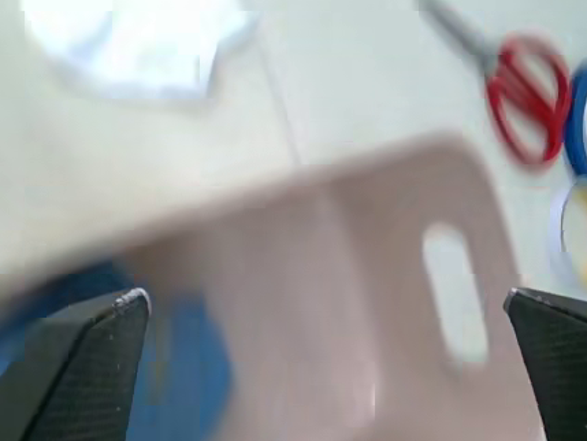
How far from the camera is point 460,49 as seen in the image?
1.188 feet

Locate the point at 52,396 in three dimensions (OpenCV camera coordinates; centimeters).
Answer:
(-2.8, 2.1, 6.1)

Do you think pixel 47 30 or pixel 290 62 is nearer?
pixel 47 30

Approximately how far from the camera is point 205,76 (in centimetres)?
25.8

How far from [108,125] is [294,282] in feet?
0.387

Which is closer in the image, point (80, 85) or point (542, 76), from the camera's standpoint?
point (80, 85)

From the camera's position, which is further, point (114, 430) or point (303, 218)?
point (303, 218)

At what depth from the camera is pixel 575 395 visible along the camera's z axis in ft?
0.260

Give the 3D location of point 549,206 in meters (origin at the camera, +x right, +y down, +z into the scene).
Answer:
(0.196, -0.011, 0.411)

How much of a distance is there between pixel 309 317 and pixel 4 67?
7.07 inches

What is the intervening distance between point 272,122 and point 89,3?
0.326ft

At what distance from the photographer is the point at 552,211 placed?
41.4 cm

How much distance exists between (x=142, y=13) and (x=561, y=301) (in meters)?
0.218

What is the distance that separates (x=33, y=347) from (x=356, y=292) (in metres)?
0.237

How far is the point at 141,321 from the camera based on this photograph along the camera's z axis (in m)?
0.096

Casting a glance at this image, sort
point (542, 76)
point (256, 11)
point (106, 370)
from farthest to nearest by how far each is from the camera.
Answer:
point (542, 76) > point (256, 11) > point (106, 370)

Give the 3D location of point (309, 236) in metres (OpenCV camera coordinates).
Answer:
(0.008, 0.009, 0.282)

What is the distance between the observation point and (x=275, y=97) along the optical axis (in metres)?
0.280

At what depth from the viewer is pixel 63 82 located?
22.2 centimetres

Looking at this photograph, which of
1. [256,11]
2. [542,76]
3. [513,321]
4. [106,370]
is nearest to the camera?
[106,370]

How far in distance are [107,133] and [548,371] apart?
0.649 ft

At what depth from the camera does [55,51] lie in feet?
0.723

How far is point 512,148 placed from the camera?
38.5cm
